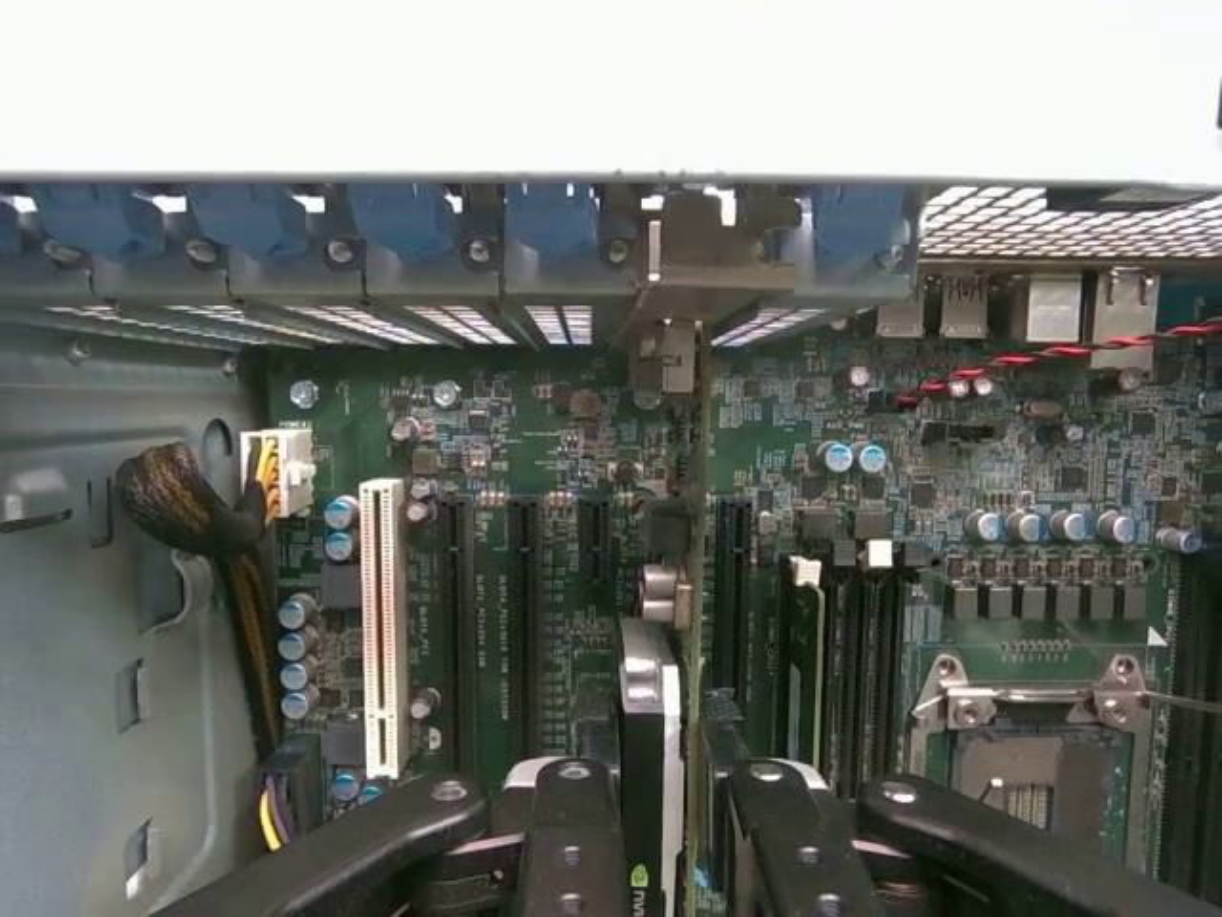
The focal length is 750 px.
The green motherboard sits 23 cm from the camera.
